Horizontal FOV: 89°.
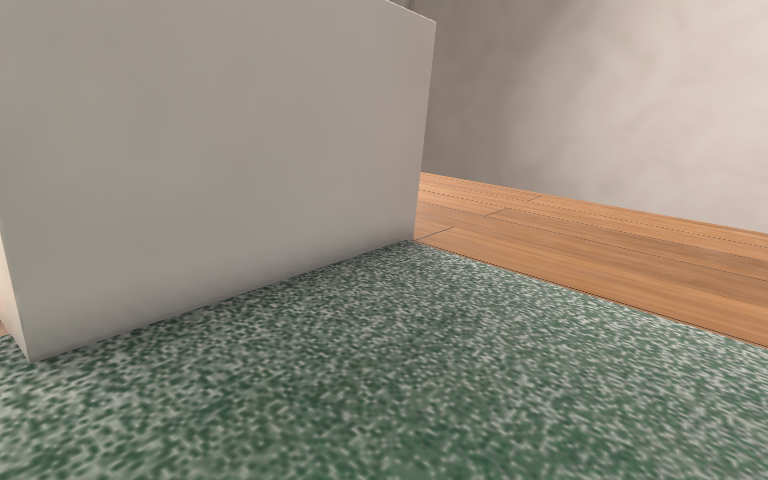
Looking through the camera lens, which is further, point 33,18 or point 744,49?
point 744,49

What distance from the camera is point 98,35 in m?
0.227

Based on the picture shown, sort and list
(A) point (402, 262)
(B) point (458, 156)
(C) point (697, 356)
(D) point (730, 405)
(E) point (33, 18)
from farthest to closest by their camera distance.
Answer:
1. (B) point (458, 156)
2. (A) point (402, 262)
3. (C) point (697, 356)
4. (D) point (730, 405)
5. (E) point (33, 18)

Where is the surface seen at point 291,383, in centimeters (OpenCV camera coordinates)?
(-5.7, 8.8, 24.3)

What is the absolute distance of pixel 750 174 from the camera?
7.173 ft

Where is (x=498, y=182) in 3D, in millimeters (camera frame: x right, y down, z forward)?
(898, -451, 3086)

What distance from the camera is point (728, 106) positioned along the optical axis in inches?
86.16

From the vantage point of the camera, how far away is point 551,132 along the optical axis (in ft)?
9.115

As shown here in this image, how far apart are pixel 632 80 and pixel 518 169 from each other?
87.6 centimetres

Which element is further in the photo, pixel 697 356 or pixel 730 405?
pixel 697 356

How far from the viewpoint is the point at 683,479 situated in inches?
7.77

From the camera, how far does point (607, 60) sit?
249.4 centimetres

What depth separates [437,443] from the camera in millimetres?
207

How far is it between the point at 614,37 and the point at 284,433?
3016 mm

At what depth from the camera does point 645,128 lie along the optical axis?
2.440 metres

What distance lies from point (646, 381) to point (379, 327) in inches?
7.59

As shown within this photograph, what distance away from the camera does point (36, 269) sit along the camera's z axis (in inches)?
9.12

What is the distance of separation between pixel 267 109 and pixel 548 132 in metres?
2.846

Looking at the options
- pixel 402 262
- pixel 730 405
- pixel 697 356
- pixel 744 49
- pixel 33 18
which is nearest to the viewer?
pixel 33 18

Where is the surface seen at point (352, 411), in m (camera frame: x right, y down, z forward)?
(-0.018, 0.098, 0.224)

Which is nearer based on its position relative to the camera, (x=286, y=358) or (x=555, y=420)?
(x=555, y=420)

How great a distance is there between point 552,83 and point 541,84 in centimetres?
7.4

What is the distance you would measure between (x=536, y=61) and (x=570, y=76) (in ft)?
0.865
